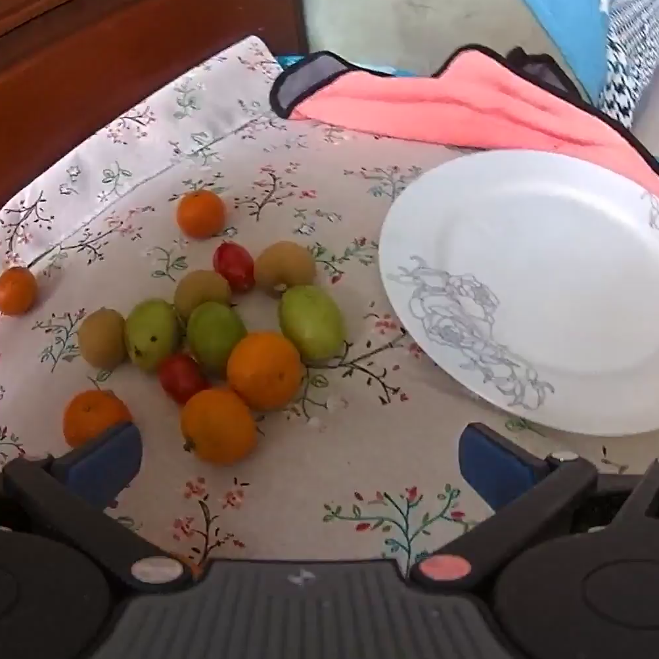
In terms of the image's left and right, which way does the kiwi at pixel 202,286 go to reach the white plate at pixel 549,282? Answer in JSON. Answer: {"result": "right"}
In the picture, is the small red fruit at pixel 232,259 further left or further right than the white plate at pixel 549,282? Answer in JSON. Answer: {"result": "left"}
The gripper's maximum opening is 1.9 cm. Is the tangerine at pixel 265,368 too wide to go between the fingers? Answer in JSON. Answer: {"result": true}
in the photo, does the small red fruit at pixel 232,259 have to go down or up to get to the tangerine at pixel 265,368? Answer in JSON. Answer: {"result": "down"}
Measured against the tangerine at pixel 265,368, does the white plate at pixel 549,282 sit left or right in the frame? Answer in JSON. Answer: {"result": "right"}
